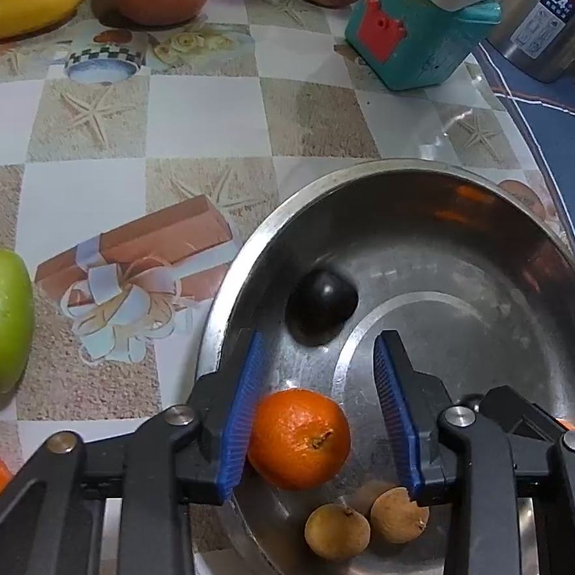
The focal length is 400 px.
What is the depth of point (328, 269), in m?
0.17
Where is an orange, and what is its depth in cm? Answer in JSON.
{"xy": [302, 436], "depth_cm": 12.4}
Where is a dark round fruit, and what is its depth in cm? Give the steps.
Location: (324, 298)
Opposite edges: (303, 330), (339, 276)
Size in pixels = sqrt((339 - 303)^2 + (330 - 276)^2) = 65 px
Real size ≈ 2.7 cm
Distance = focal length * real size / size in pixels = 400 * 2.7 / 65 = 16.6 cm
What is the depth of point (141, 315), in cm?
15.5
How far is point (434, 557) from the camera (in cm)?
14.1
